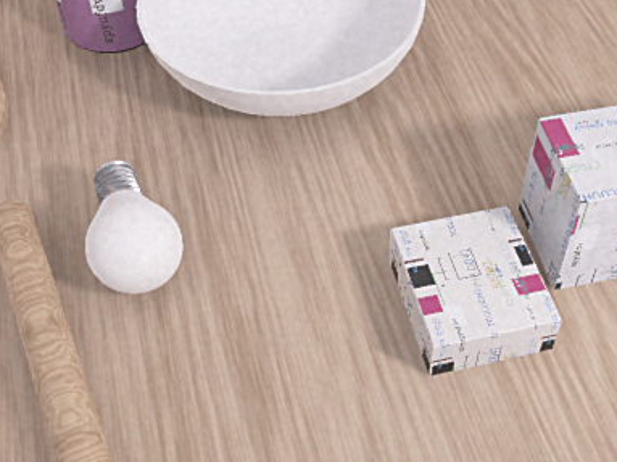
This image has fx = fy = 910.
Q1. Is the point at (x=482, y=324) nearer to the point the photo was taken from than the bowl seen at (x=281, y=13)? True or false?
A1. True.

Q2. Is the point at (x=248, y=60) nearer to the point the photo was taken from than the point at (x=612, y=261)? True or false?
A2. False.

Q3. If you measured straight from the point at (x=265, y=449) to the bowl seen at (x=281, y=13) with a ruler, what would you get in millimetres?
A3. My estimate is 348 mm.

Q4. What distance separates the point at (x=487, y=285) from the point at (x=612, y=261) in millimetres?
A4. Close to 80 mm.

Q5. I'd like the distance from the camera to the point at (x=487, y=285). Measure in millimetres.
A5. Somewhere near 485 mm.

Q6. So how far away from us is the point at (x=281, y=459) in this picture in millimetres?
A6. Maybe 458 mm.

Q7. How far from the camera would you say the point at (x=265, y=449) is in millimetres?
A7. Looks like 462 mm.

